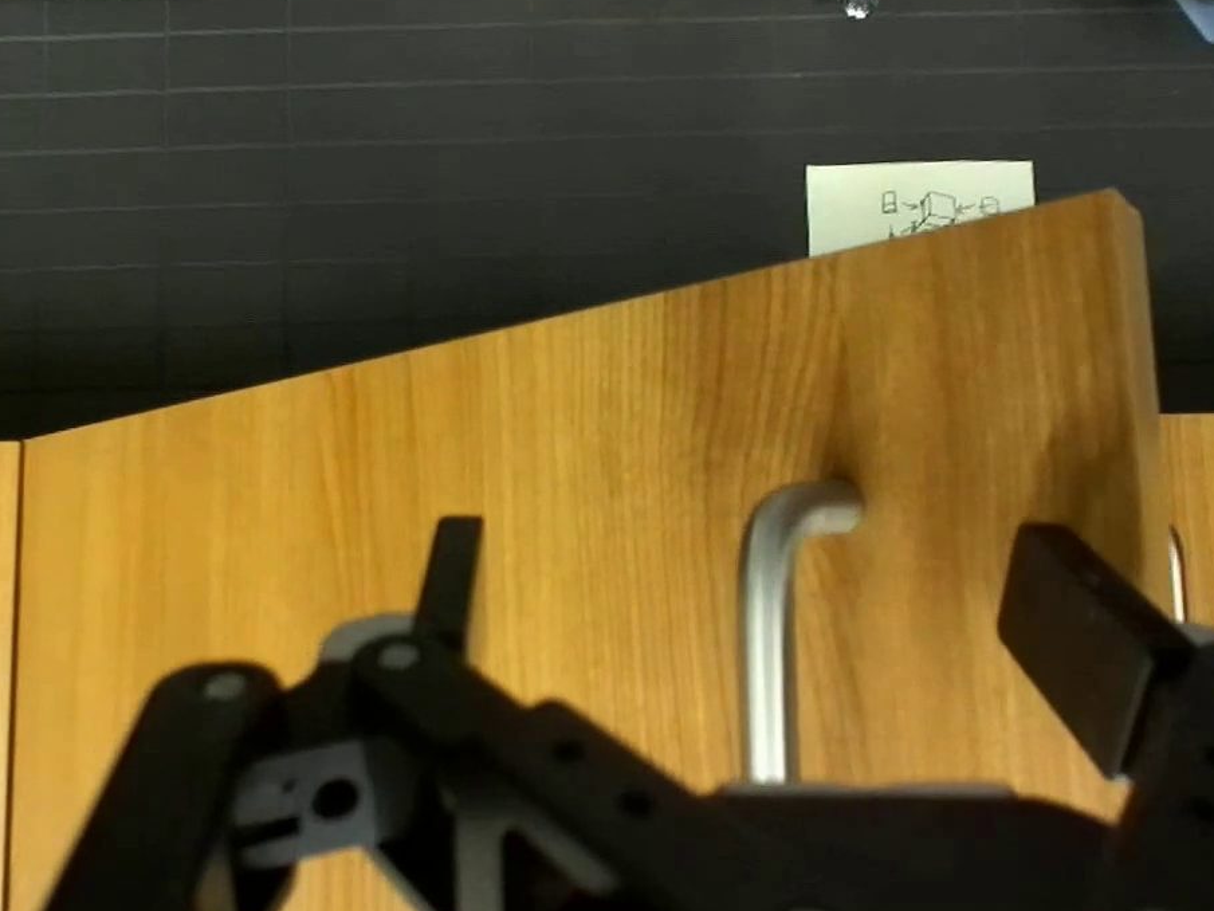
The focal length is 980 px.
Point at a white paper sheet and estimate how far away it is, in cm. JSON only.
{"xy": [873, 203], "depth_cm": 78.4}
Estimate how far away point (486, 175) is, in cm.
78.6
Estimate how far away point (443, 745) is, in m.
0.095
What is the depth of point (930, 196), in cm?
78.5
